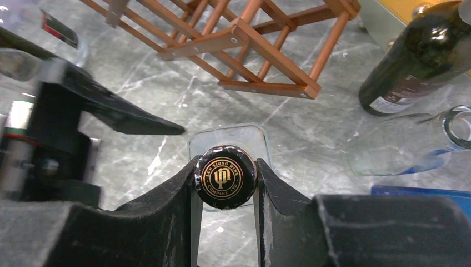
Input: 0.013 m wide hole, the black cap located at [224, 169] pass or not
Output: no
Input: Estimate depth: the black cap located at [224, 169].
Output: ~10.9 cm
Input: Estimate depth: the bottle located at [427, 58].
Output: ~23.8 cm
